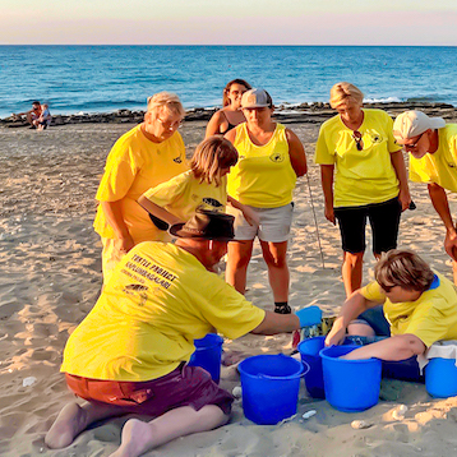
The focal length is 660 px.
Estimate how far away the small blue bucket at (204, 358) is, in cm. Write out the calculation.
Edges: (218, 335), (213, 381)
Physical size ≈ 26.8 cm
Size in pixels = √((218 - 213)² + (381 - 335)²) = 46 px
Depth = focal length · physical size / size in pixels = 660 · 26.8 / 46 = 384.5 cm
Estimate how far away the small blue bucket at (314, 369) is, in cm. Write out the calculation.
Edges: (314, 336), (314, 398)
Physical size ≈ 34.3 cm
Size in pixels = 398 - 336 = 62 px
Depth = focal length · physical size / size in pixels = 660 · 34.3 / 62 = 365.1 cm
